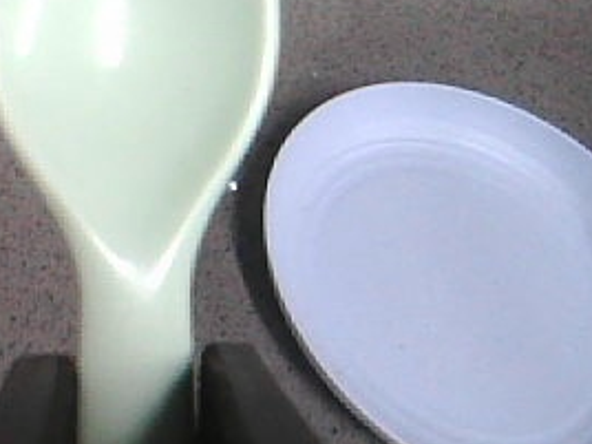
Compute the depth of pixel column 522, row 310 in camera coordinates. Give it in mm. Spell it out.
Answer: five hundred fifty-three millimetres
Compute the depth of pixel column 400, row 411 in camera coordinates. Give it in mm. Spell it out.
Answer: four hundred ninety millimetres
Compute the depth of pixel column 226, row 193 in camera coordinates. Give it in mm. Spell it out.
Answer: five hundred thirty-two millimetres
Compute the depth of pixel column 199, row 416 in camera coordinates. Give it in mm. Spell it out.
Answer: one hundred twelve millimetres
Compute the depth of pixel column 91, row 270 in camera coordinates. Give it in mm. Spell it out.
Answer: one hundred seventeen millimetres
